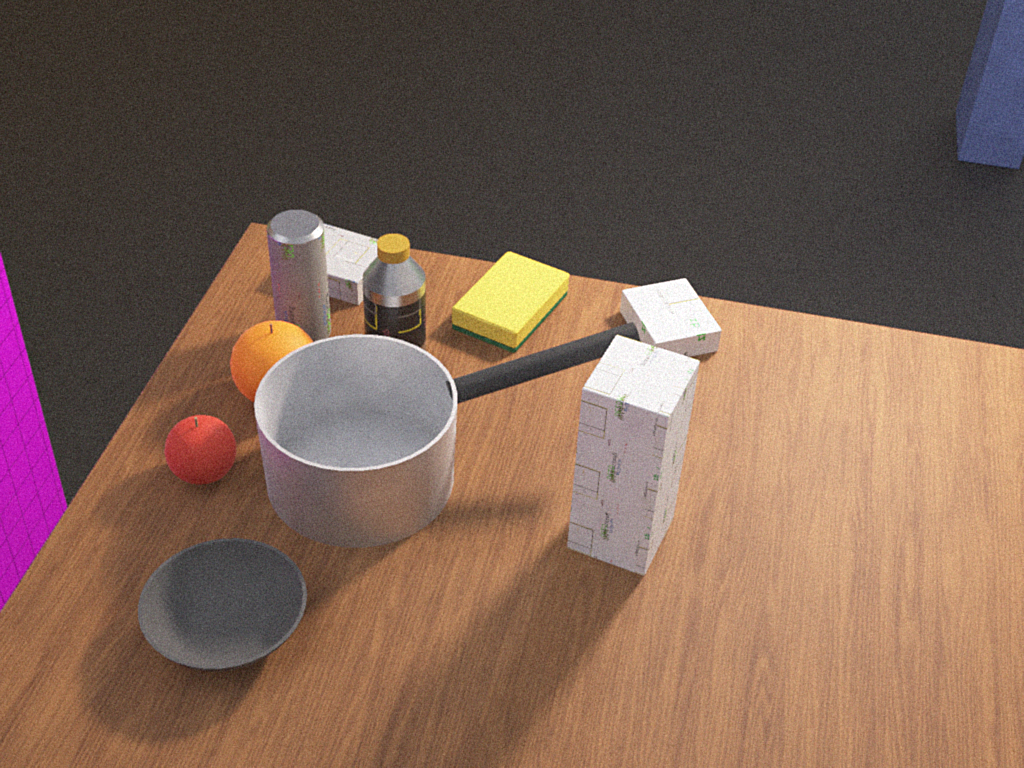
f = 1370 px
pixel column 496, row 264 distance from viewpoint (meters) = 1.4
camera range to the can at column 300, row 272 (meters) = 1.3
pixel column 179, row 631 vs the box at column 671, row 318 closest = pixel column 179, row 631
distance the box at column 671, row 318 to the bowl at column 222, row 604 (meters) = 0.5
